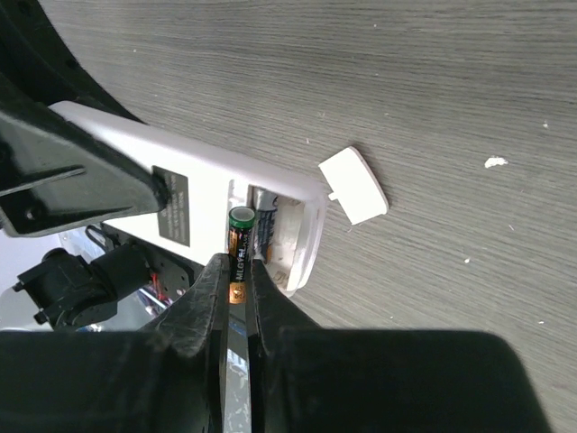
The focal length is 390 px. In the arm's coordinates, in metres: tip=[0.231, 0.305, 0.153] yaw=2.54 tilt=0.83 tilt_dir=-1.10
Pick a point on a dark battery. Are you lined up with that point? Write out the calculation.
Dark battery: pixel (240, 230)
Where the gripper would land, going straight down: (399, 163)
Error right in the picture ≈ 0.005 m (measured in the arm's xy plane; from this camera angle, the point appears left of the landing spot)
Error up in the picture ≈ 0.019 m (measured in the arm's xy plane; from this camera angle, the point appears below the landing spot)
Picture right, in the arm's axes = (cos(yaw), sin(yaw)) = (cos(2.54), sin(2.54)) = (-0.824, 0.566)
Picture up, in the arm's axes = (-sin(yaw), cos(yaw)) = (-0.566, -0.824)
Move = error right × picture right + error up × picture up = 0.005 × (-0.824, 0.566) + 0.019 × (-0.566, -0.824) = (-0.015, -0.013) m
New position = tip + move = (0.231, 0.305) + (-0.015, -0.013) = (0.216, 0.292) m
Length of the move = √((-0.015)² + (-0.013)²) = 0.01985 m
Lined up (within 0.02 m)? 0.01985 < 0.02, so yes
